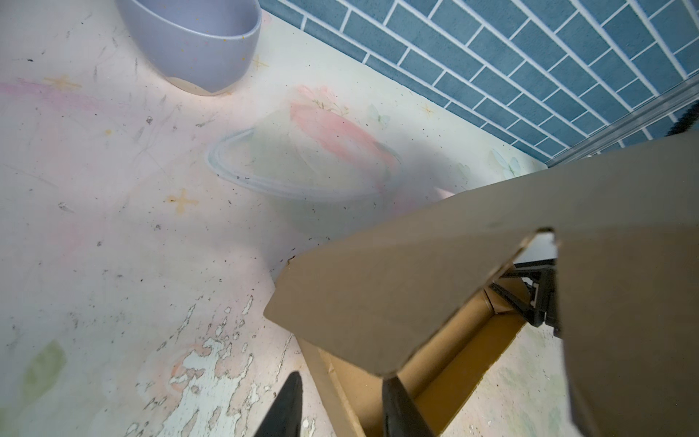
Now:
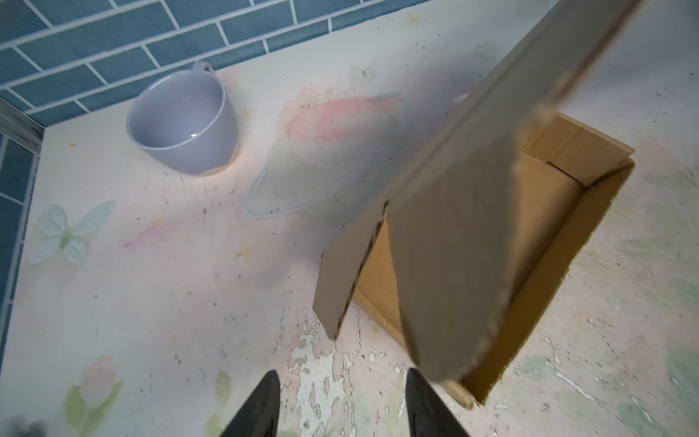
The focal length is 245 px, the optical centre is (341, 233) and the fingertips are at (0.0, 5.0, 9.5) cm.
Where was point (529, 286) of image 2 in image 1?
[435, 385]
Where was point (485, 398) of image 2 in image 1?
out of view
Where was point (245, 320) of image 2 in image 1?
[136, 286]
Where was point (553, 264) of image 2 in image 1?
[462, 370]
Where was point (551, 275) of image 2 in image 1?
[464, 379]
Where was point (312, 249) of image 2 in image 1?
[266, 243]
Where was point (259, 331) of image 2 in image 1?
[151, 310]
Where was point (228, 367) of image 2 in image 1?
[71, 343]
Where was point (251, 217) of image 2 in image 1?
[209, 167]
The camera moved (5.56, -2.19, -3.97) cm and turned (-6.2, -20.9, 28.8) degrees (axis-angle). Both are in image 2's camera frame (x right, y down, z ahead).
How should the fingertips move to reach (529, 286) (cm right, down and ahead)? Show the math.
Same point in image 1: (435, 385)
Lens distortion: small
With the camera's turn undone = (435, 385) rotated by (6.2, 20.9, -28.8) degrees = (627, 288)
Parallax in x = 627 − 529 = 98 px
Pixels from centre = 627 − 341 = 286 px
Depth = (focal length × move right − pixels from centre × move ahead) / parallax = (245 × 5.56 − 286 × (-3.97)) / 98 = (1362.2 − (-1135.42)) / 98 = 2497.62 / 98 = 25.5 cm
Right of the camera ≈ 19.7 cm
Down from the camera ≈ 5.1 cm
From the fingertips = (right, down, depth) − fingertips = (19.7, 5.1, 25.5) − (0.0, 5.0, 9.5) = (19.7, 0.1, 16.0) cm
Between the fingers? no
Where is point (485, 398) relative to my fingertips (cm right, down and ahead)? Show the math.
Same point in image 1: out of view, so can't triangulate
Estimated depth ≈ 18.1 cm
Right of the camera ≈ 10.7 cm
Down from the camera ≈ 11.4 cm
From the fingertips = (right, down, depth) − fingertips = (10.7, 11.4, 18.1) − (0.0, 5.0, 9.5) = (10.7, 6.4, 8.6) cm
Between the fingers? no
